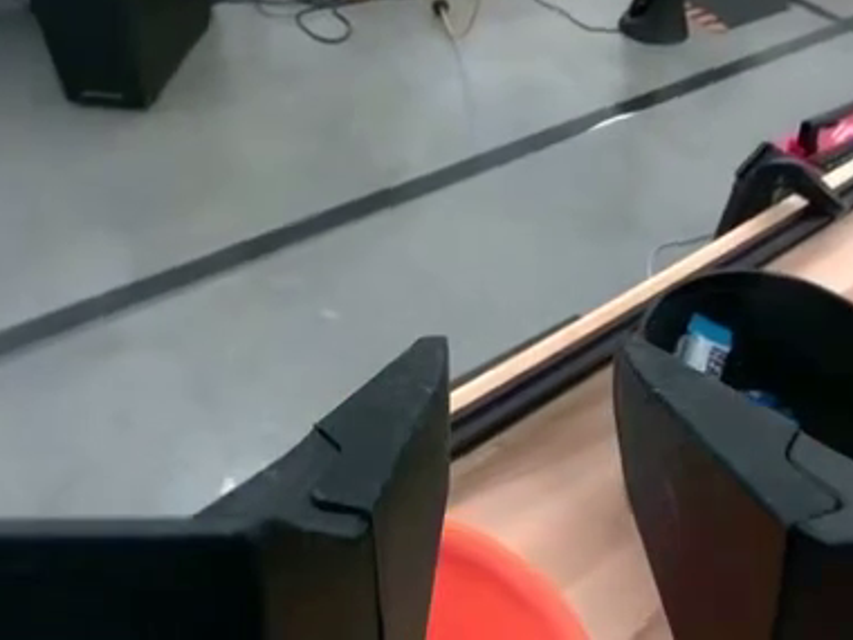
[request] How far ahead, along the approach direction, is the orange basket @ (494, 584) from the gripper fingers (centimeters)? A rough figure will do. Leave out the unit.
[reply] 11
